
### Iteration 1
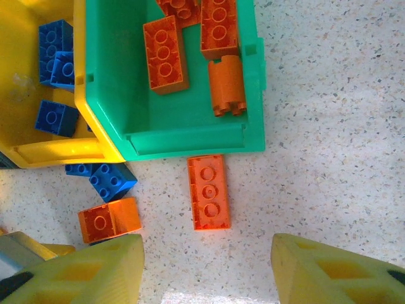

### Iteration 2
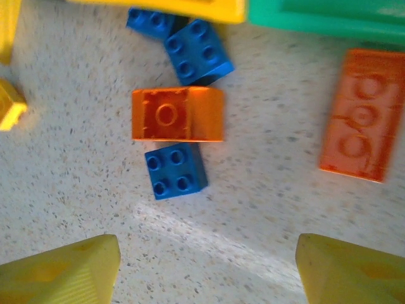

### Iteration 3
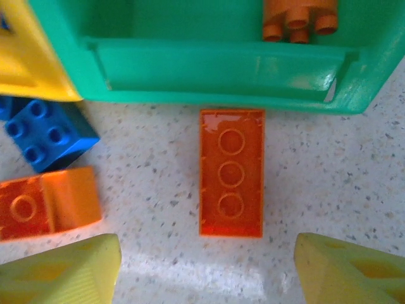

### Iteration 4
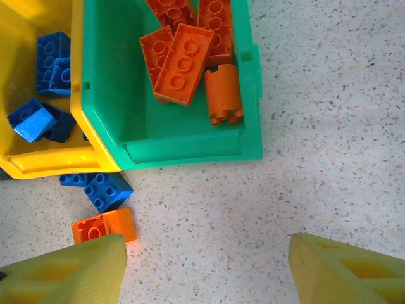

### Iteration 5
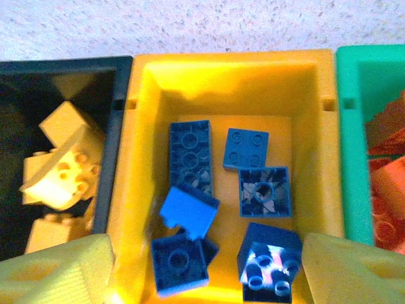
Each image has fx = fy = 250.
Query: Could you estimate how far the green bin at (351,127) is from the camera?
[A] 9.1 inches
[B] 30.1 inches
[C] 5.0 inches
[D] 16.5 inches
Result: [C]
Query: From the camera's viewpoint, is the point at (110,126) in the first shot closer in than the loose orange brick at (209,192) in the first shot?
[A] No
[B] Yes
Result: [B]
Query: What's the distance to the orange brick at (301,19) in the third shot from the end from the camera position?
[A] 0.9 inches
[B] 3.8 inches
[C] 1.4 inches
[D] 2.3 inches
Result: [B]
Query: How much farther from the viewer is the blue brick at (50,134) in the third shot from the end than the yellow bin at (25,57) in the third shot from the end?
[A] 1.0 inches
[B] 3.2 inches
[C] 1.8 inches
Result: [A]
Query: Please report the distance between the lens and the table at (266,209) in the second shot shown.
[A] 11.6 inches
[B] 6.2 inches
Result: [B]
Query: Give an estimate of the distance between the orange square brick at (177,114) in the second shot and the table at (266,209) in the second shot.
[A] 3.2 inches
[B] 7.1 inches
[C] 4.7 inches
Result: [A]
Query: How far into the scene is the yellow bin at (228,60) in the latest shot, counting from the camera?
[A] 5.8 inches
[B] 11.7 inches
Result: [A]
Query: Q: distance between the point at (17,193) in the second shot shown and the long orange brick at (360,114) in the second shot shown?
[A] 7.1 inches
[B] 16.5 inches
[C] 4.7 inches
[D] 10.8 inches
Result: [D]
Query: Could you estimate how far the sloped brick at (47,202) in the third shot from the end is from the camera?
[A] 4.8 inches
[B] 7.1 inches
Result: [A]
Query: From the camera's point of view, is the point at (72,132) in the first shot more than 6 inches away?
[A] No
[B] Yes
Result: [B]
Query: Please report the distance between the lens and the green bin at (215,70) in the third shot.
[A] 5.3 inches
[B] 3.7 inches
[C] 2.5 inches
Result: [B]
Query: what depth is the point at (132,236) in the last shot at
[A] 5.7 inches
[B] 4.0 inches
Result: [A]
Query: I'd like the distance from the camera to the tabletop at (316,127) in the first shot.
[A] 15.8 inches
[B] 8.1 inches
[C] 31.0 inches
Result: [B]
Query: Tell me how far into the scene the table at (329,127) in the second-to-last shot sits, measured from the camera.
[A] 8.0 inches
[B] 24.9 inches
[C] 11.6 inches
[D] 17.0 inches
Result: [A]
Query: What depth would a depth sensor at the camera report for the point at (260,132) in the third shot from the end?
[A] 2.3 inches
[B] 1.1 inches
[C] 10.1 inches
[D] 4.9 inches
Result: [D]
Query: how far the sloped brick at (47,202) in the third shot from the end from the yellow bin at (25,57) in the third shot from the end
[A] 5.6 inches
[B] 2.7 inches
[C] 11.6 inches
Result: [B]
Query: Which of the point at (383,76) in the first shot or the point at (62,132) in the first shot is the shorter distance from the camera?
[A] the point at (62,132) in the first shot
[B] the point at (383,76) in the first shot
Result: [B]
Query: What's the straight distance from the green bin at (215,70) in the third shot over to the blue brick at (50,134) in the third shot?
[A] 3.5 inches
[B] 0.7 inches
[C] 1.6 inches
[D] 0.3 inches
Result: [A]
